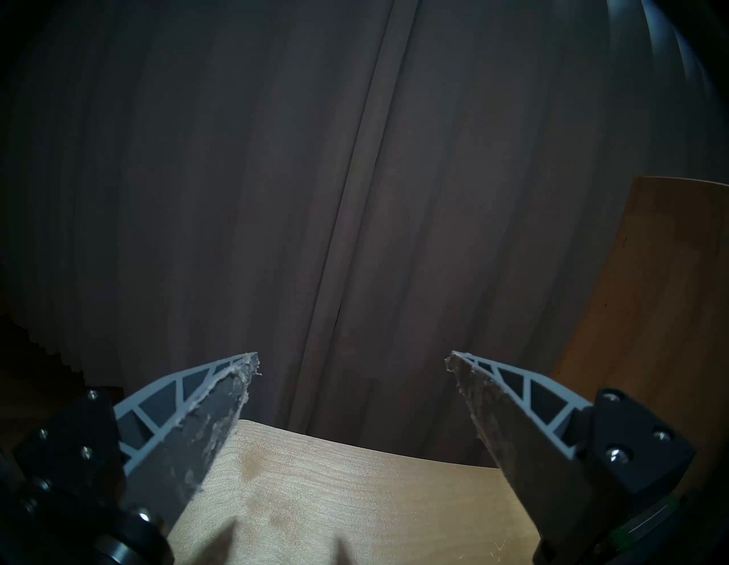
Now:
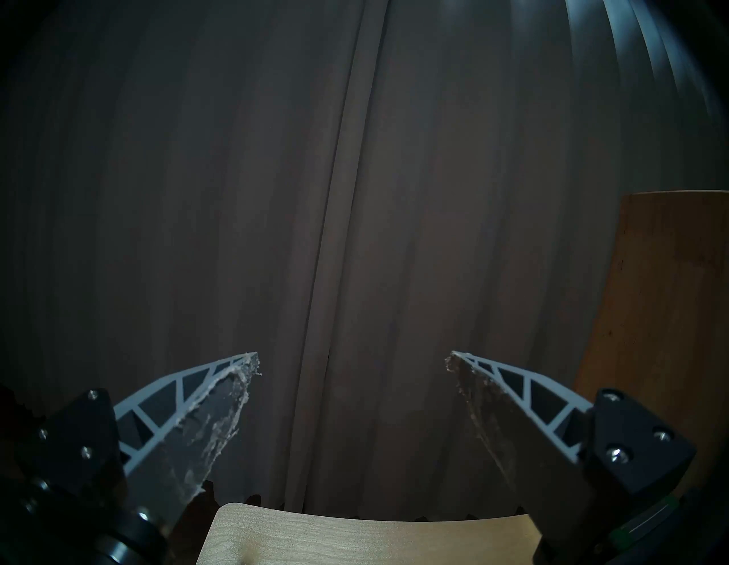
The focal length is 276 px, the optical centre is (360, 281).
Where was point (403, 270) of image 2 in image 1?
[419, 237]
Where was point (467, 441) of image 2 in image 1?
[461, 409]
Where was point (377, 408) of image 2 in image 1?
[379, 367]
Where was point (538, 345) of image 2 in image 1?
[542, 326]
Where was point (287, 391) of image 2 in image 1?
[296, 341]
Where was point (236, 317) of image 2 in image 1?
[254, 267]
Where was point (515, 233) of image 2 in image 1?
[534, 213]
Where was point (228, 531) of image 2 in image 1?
[235, 444]
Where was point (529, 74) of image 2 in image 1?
[565, 58]
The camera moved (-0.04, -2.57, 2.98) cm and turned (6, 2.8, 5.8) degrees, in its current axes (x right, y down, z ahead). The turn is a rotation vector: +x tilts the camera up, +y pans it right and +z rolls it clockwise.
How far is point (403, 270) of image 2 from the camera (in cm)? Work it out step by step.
In image 1: (419, 237)
Lens distortion: small
Corrected for the turn = (419, 237) rotated by (-6, -2.8, -5.8) degrees = (401, 262)
Shift in y = 262 - 270 = -8 px, too small to triangulate
Depth ≈ 79.7 cm
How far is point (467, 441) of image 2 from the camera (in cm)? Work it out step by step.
In image 1: (461, 409)
Lens distortion: too large to triangulate
Depth ≈ 87.3 cm
